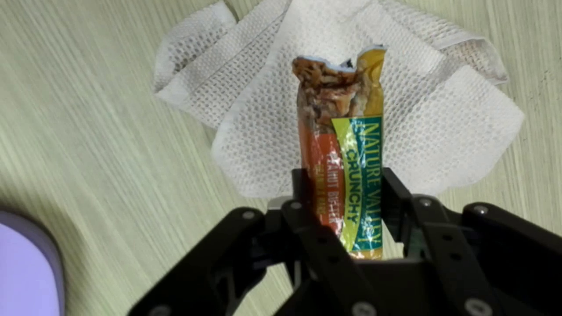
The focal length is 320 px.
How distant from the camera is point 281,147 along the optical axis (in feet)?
0.805

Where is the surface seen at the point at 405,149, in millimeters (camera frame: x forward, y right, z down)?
(241, 92, -4)

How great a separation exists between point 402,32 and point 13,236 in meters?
0.382

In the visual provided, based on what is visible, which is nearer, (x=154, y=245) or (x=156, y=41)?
(x=156, y=41)

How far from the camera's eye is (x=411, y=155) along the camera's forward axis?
242 millimetres

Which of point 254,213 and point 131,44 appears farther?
point 131,44

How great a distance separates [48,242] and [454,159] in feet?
1.177

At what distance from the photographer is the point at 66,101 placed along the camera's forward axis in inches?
10.24

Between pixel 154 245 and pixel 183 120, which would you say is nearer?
pixel 183 120

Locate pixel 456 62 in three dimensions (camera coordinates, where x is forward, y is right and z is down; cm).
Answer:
(23.1, 12.5, -6.6)

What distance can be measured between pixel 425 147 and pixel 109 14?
25.8 cm

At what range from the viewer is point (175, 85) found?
0.780 ft

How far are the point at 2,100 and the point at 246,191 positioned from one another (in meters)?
0.209

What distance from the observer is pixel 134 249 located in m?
0.313

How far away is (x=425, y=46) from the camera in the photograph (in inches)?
9.34

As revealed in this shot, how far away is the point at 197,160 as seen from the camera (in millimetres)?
285

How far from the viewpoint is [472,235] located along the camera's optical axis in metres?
0.120

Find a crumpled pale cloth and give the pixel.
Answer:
[258, 149]

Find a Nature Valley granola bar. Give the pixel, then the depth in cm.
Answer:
[347,141], 14.4 cm
